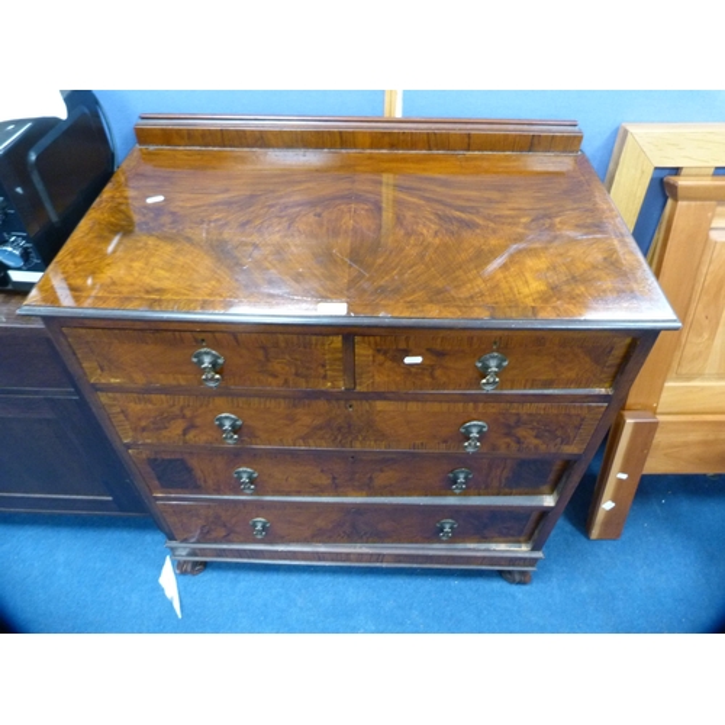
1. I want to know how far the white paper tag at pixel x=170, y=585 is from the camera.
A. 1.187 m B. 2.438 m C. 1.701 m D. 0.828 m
C
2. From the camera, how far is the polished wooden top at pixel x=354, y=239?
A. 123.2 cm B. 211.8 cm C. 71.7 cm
A
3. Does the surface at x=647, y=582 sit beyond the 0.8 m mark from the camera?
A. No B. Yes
B
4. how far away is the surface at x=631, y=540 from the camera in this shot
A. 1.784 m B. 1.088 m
A
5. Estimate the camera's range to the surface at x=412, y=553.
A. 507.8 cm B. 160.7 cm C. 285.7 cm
B
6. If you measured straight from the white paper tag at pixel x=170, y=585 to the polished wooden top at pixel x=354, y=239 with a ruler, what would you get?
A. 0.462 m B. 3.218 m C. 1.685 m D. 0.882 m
D
